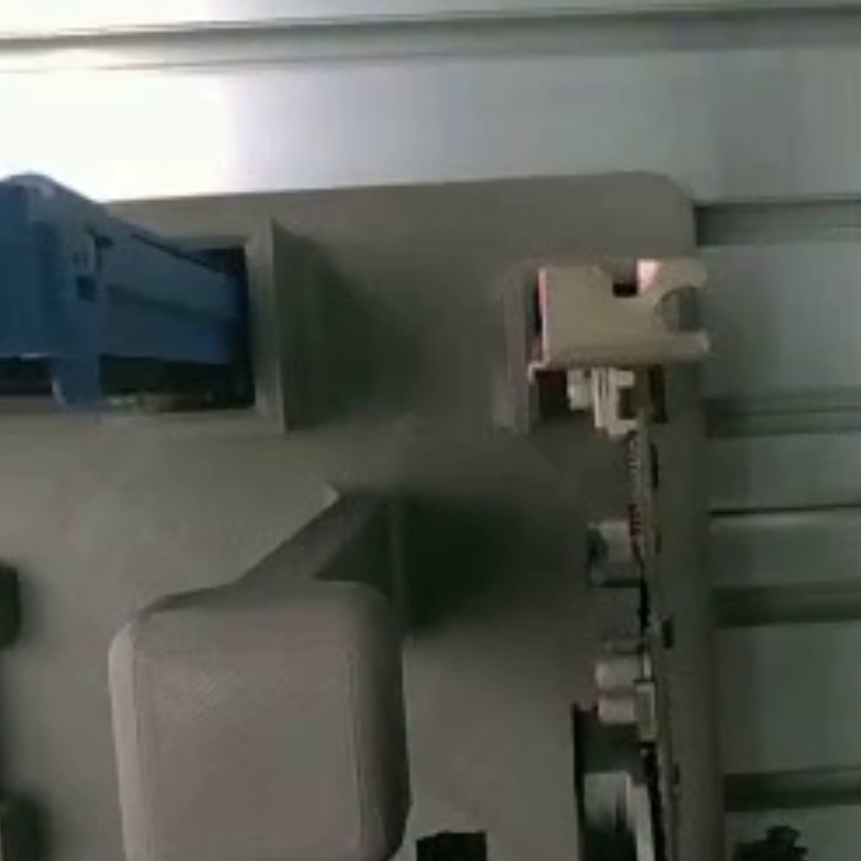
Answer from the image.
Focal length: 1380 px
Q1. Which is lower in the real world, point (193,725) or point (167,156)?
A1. Point (167,156).

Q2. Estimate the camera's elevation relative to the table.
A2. 29 centimetres.

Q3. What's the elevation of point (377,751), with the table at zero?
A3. 14 centimetres.

